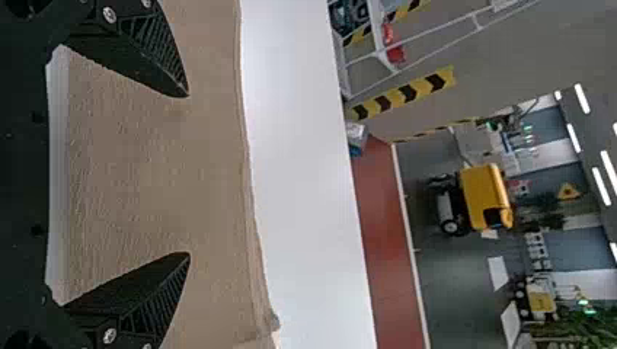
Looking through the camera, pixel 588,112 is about 8.3 meters away.
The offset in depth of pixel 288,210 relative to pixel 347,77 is -2.0 meters.
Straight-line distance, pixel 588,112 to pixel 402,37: 9.0 meters.
